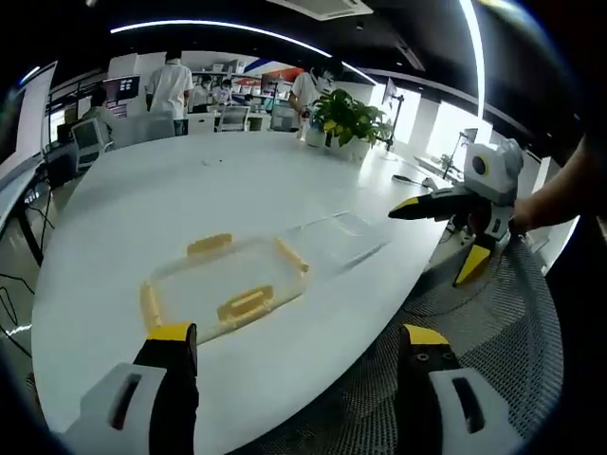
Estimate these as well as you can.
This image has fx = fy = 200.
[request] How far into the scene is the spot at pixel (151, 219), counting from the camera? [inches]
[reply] about 10.9 inches
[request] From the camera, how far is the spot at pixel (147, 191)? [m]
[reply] about 0.345 meters
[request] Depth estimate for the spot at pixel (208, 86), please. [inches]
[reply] about 152.7 inches
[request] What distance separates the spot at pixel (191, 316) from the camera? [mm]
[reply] about 172 millimeters
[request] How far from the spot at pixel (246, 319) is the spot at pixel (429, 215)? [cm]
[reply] about 25.4 centimeters
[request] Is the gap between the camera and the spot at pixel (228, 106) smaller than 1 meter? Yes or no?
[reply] no
